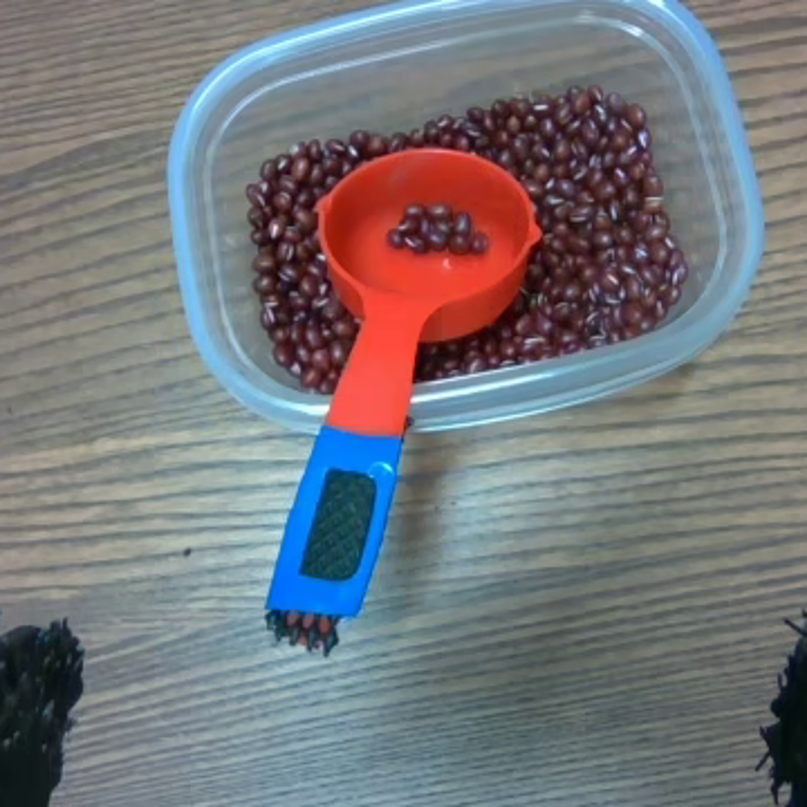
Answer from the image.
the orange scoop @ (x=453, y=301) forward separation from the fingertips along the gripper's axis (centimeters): 12.2
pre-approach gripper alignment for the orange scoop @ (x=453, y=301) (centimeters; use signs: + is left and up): -0.4, 1.3
